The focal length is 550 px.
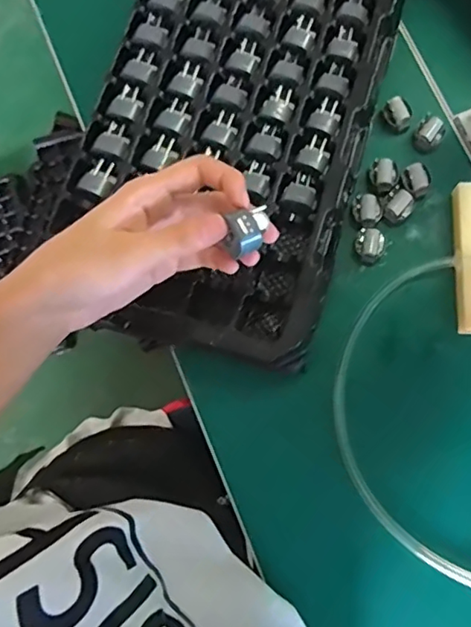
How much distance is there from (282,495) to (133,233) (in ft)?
0.826

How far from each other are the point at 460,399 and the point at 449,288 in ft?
0.294

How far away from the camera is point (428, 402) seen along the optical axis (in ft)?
1.429

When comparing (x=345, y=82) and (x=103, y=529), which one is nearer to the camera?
(x=103, y=529)

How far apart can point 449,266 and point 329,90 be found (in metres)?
0.171

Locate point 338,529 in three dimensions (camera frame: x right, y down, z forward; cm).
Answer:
(8.2, 16.5, 43.3)

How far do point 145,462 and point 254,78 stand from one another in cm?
33.9

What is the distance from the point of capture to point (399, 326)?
43.9 centimetres

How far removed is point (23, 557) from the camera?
274mm

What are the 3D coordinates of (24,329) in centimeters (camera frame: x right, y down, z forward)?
(-11.1, 0.6, 32.5)

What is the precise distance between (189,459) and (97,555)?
0.219m

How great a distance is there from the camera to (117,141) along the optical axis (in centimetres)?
43.3

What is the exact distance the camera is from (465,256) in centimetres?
41.0

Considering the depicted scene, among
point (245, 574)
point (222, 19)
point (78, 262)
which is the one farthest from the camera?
point (222, 19)

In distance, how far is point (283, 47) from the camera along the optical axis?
422mm

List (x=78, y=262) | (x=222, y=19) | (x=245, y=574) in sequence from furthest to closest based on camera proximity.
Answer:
(x=222, y=19), (x=245, y=574), (x=78, y=262)

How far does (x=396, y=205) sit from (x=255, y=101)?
0.454ft

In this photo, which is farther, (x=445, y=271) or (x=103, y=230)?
(x=445, y=271)

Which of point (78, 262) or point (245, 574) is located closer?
point (78, 262)

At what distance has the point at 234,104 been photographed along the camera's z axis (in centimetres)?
42.5

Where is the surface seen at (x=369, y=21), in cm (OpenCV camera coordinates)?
(10.8, -23.7, 41.6)

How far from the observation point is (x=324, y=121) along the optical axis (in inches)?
16.26

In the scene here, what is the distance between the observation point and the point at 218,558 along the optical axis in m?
0.387
